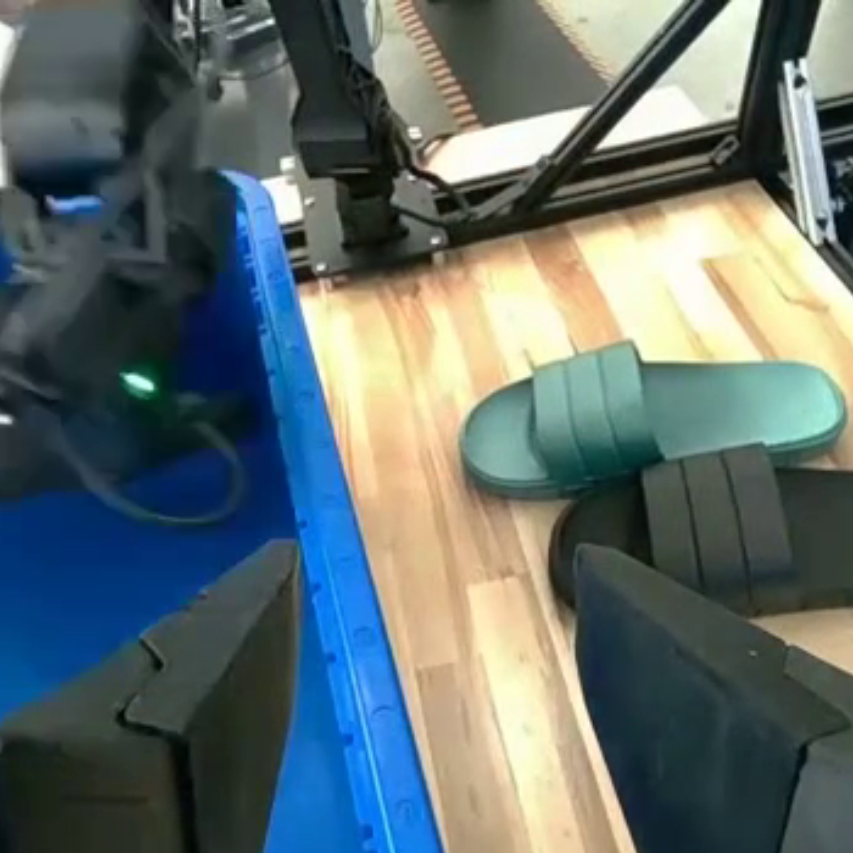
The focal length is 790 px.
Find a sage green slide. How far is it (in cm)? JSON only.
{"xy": [608, 413], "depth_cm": 51.2}
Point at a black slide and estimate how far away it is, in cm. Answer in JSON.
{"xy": [781, 539], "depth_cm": 44.5}
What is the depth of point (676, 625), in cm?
8.0
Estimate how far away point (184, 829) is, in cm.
5.8
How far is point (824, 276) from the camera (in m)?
0.651
